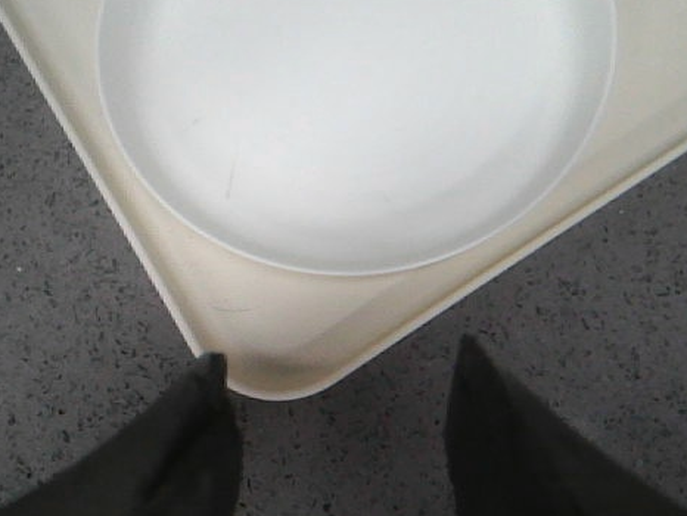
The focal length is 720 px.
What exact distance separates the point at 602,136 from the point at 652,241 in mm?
41

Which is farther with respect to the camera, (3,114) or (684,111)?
(3,114)

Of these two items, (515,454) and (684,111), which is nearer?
(515,454)

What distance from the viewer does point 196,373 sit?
11.2cm

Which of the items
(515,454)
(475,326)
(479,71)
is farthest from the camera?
(479,71)

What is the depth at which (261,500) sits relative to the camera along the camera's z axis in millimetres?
238

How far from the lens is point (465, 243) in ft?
0.789

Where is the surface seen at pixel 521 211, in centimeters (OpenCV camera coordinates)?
(5.9, -1.5, 24.0)

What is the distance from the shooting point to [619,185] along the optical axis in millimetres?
252

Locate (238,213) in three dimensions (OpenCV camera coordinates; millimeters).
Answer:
(-38, -16, 261)

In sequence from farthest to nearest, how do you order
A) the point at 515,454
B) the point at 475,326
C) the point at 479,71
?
the point at 479,71 → the point at 475,326 → the point at 515,454

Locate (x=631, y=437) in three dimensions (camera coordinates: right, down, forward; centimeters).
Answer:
(9.2, 5.7, 23.4)

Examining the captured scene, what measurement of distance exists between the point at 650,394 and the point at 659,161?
0.080m

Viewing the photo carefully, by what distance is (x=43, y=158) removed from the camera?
0.276 meters

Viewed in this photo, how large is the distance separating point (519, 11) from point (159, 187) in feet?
0.491

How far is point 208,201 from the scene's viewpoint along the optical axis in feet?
0.857

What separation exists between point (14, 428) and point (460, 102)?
0.638ft

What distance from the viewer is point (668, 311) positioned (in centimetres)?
24.3

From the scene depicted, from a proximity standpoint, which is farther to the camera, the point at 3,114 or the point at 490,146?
the point at 3,114

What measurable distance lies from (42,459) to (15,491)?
13 mm

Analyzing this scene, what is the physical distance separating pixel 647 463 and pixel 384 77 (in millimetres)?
161

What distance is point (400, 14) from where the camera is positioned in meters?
0.277

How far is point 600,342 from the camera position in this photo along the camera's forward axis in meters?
0.242
